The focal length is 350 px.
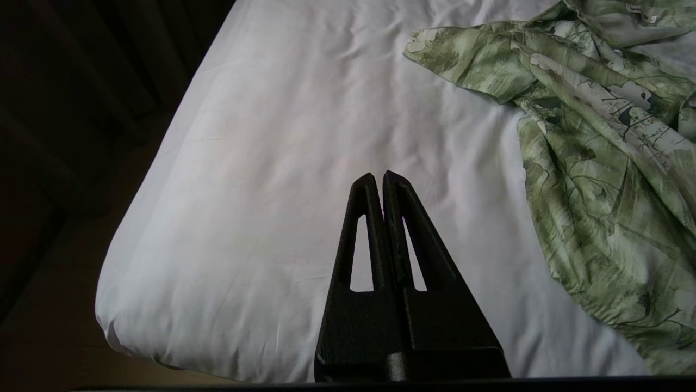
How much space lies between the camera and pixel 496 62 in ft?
1.481

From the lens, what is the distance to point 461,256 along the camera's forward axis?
0.332m

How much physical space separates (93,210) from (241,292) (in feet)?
4.063

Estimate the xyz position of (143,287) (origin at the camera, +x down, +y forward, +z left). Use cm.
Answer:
(8.1, 32.4, 18.7)

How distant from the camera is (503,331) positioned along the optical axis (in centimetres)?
29.8

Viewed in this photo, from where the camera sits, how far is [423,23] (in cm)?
60.7

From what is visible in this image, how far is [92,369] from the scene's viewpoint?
0.990 meters

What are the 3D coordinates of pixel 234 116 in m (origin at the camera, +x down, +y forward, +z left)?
(-0.103, 0.439, 0.139)

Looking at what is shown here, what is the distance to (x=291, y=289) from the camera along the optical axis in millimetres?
313

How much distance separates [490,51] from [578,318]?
0.331 m

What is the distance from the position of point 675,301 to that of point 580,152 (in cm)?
15.1

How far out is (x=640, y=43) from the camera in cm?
51.5

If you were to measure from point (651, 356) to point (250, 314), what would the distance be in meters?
0.335

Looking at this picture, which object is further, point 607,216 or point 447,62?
point 447,62

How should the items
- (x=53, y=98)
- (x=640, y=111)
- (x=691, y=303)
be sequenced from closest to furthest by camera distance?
(x=691, y=303) → (x=640, y=111) → (x=53, y=98)

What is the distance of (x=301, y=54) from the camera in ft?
1.744

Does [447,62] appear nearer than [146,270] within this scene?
No

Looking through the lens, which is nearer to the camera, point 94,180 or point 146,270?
point 146,270

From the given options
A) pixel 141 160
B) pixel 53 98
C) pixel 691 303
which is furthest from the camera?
pixel 141 160

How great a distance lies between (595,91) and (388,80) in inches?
9.83

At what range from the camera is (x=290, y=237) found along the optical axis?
0.341m

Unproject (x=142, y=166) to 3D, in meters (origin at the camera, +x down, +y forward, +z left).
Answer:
(-0.135, 1.479, 0.856)

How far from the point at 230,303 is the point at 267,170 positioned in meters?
0.147
